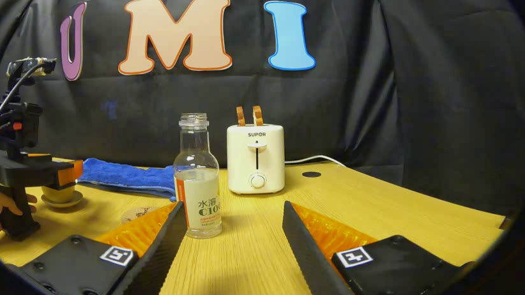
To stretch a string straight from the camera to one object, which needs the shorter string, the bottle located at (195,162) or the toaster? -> The bottle.
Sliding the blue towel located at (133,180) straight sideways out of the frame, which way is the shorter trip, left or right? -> Left.
